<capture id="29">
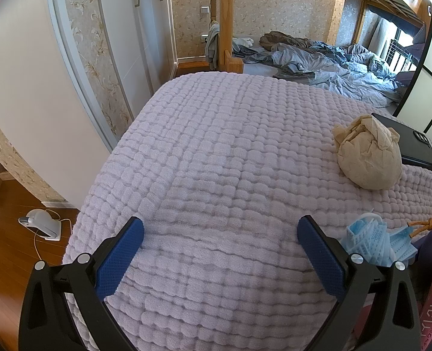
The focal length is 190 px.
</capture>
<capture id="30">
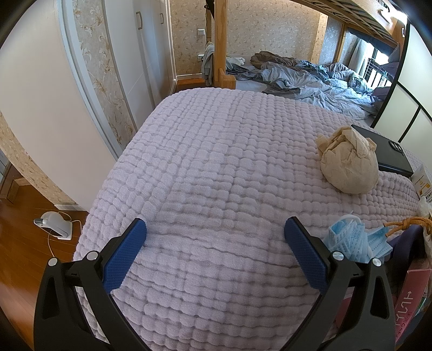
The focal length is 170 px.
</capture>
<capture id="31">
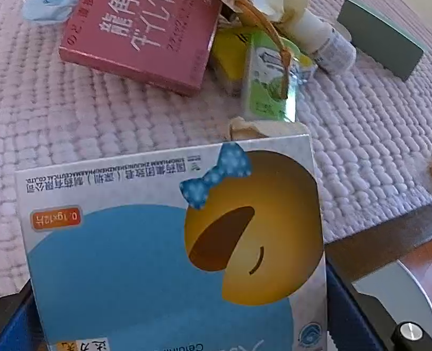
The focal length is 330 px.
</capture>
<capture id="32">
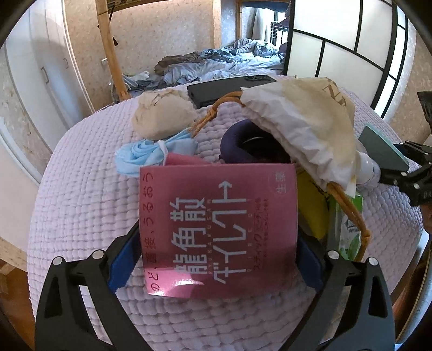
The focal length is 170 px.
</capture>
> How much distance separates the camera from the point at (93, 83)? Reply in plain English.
1.498 metres.
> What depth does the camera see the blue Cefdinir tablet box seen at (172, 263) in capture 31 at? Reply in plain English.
That's 0.080 metres.
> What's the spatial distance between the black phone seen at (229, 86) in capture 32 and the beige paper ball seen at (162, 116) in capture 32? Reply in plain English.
About 0.134 metres, straight-line.
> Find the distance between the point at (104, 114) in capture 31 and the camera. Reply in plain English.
The camera is 0.177 metres from the point at (104, 114) in capture 31.
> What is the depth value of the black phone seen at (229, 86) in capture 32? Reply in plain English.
That's 0.221 metres.
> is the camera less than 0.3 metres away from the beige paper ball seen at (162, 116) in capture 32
yes
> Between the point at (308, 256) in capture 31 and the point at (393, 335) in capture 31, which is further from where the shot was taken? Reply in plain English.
The point at (308, 256) in capture 31 lies farther out.
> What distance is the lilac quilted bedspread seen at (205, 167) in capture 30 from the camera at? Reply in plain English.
Close to 0.150 metres.
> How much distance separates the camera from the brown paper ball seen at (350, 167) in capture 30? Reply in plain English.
The depth is 0.107 metres.
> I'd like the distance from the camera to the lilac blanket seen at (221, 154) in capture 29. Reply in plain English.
0.153 metres, roughly.
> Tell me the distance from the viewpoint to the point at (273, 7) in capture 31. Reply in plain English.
Roughly 0.177 metres.
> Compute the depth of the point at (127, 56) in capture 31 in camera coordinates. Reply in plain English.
The camera is 0.165 metres from the point at (127, 56) in capture 31.
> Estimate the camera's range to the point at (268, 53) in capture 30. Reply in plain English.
Looks like 1.430 metres.
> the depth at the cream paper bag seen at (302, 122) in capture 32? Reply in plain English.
0.076 metres.
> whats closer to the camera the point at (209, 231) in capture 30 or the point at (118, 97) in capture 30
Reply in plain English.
It's the point at (209, 231) in capture 30.
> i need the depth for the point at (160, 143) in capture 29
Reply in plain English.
I'd say 0.162 metres.
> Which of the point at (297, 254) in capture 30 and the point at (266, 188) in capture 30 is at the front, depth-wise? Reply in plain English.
It's the point at (297, 254) in capture 30.
